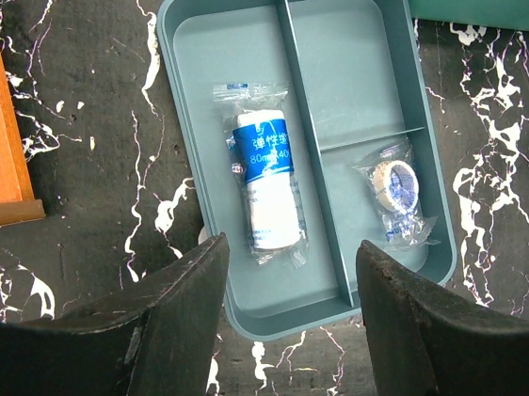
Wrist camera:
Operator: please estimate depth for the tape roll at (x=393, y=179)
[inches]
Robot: 9.7 inches
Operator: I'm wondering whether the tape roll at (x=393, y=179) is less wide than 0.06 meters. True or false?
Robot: True
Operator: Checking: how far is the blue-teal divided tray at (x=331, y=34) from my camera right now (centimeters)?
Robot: 25.2 centimeters
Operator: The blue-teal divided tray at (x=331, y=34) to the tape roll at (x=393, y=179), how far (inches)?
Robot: 4.3 inches
